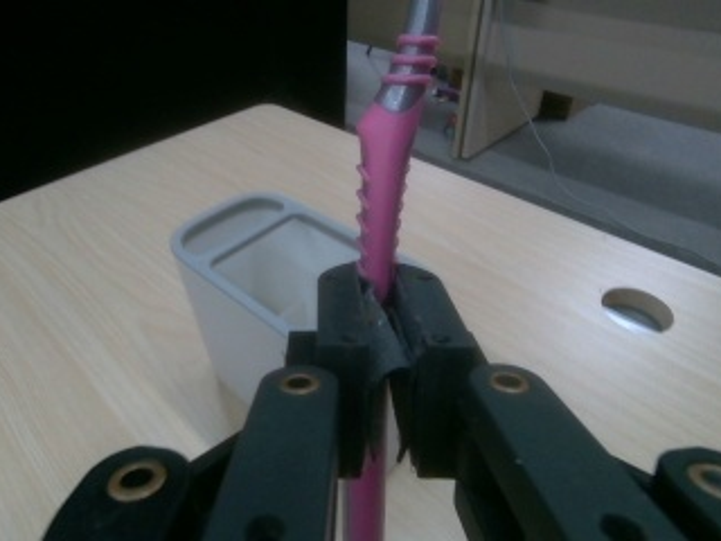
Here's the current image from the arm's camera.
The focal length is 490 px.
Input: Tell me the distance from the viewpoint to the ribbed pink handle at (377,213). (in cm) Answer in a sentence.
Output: I'd say 9.4cm.
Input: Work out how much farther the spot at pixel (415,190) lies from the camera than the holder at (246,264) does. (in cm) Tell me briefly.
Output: 23.9cm, approximately.
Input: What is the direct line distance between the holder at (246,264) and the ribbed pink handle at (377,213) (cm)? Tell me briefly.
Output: Looks like 19.9cm.
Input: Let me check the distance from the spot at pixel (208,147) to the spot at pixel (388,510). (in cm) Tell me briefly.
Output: 47.7cm or so.
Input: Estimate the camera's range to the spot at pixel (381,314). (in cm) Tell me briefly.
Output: Depth: 9.6cm.
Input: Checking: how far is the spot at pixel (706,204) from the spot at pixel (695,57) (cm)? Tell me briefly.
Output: About 54.1cm, straight-line.
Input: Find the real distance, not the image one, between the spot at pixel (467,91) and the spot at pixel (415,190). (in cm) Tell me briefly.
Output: Looks like 132.4cm.
